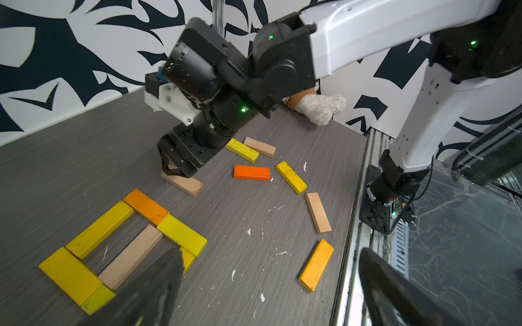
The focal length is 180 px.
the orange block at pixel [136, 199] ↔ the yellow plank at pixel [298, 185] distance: 34.8 centimetres.
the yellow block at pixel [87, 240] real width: 3.4 centimetres.
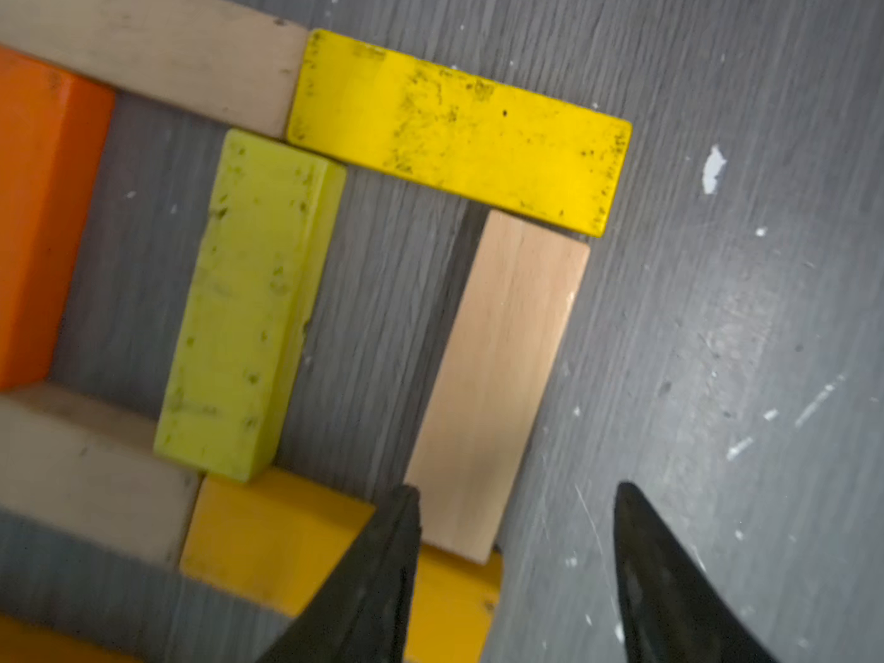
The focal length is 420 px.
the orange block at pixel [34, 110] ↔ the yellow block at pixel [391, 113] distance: 10.0 centimetres.
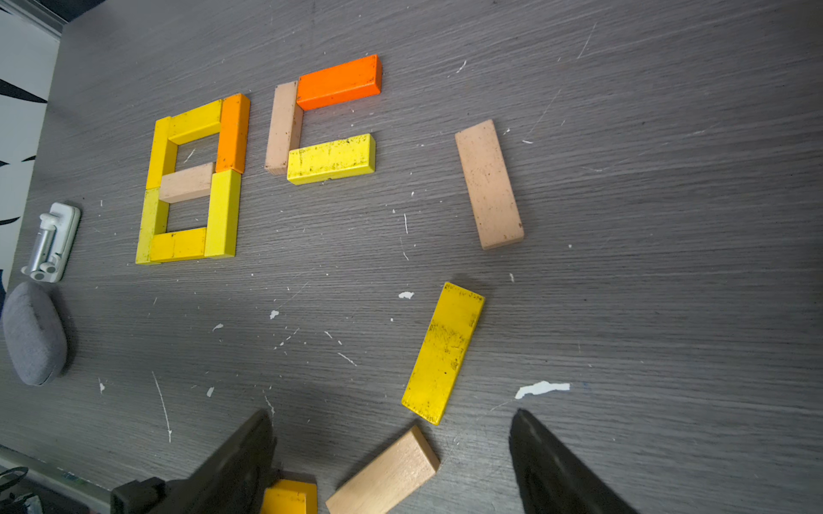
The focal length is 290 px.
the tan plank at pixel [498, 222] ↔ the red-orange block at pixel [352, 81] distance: 18.9 centimetres.
